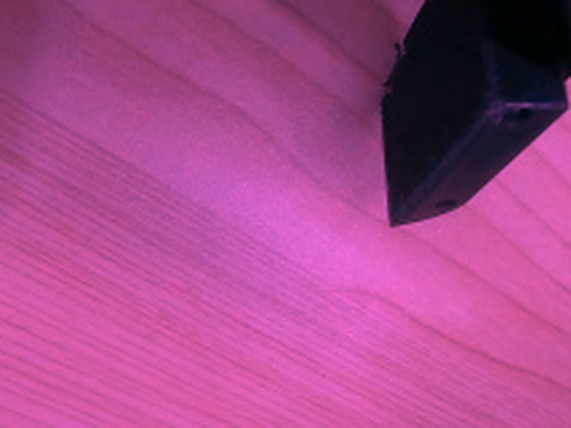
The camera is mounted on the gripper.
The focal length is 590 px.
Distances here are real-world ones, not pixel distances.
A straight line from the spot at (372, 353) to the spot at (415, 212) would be 2.2 inches long.
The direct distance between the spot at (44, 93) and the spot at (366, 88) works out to 2.2 inches.
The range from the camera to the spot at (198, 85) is 4.0 inches.
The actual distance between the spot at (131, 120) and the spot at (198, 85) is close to 0.5 inches.
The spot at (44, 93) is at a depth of 3.9 inches.
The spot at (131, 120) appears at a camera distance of 4.0 inches.
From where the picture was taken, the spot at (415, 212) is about 3.3 inches away.
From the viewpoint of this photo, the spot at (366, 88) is 4.1 inches away.
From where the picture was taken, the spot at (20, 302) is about 4.7 inches away.
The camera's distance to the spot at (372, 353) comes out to 5.2 inches.
